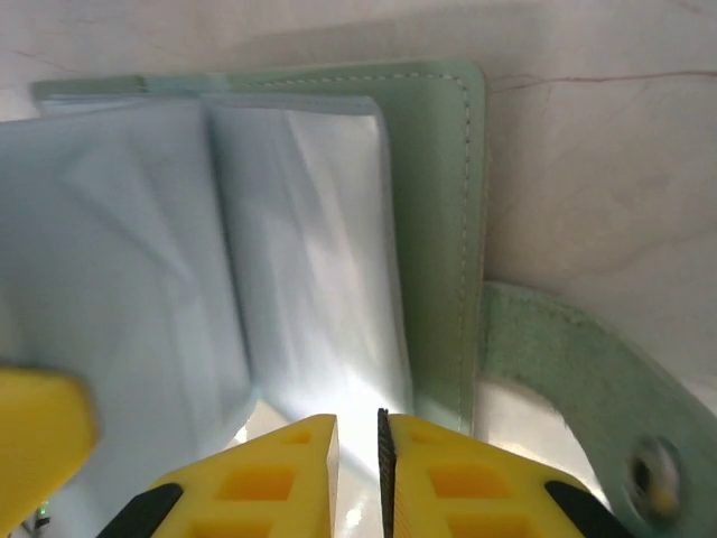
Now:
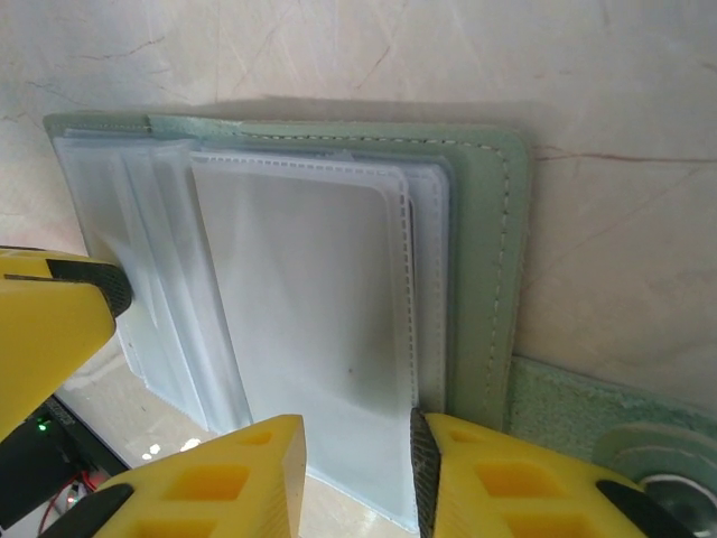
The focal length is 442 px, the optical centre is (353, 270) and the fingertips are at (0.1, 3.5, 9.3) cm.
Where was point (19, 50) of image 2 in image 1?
[9, 21]
